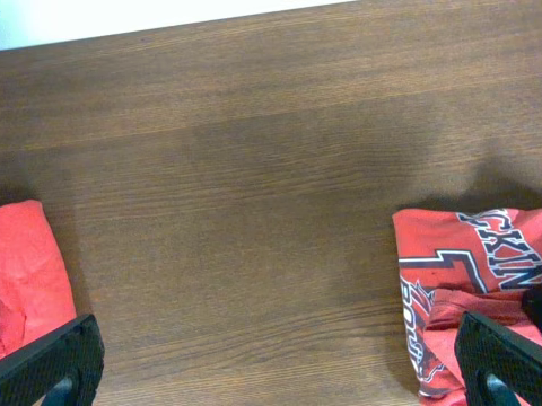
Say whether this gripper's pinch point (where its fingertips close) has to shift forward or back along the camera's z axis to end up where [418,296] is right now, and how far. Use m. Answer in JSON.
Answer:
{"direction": "forward", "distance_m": 0.249}

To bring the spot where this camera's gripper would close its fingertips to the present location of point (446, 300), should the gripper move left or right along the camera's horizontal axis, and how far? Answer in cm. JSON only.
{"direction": "right", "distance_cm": 15.4}

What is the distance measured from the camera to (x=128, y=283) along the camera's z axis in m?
0.402

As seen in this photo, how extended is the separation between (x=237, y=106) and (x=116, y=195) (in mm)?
177

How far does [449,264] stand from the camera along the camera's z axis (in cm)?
33.5

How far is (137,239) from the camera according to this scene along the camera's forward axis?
41.4 centimetres

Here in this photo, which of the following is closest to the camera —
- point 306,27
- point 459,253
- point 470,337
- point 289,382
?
point 470,337

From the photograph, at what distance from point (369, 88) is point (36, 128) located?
0.411 metres

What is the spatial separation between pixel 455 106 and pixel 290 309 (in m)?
0.310

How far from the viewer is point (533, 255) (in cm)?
32.5

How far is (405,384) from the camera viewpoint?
0.364 metres

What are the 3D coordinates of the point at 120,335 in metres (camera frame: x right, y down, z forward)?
(-0.159, 0.140, 0.389)

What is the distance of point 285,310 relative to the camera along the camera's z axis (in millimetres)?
387

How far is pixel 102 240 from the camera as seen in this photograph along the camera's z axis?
0.415m

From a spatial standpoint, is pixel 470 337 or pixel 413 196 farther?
pixel 413 196

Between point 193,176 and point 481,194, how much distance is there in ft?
1.083

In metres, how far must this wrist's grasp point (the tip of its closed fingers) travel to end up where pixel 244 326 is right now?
0.307

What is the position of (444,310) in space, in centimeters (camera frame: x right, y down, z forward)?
(15.1, 9.4, 31.4)

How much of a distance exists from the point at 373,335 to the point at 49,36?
0.533m

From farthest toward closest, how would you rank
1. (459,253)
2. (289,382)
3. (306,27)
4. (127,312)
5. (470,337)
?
(306,27) > (127,312) > (289,382) > (459,253) > (470,337)

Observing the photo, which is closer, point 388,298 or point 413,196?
point 388,298

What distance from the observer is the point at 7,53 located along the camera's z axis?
19.06 inches

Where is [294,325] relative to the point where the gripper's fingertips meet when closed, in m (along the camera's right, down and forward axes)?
(0.022, 0.094, 0.288)

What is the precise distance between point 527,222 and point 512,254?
0.120 ft

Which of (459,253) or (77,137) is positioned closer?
(459,253)

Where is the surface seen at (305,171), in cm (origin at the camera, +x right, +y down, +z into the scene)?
(4.0, -3.6, 42.4)

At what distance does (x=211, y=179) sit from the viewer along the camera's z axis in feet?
1.401
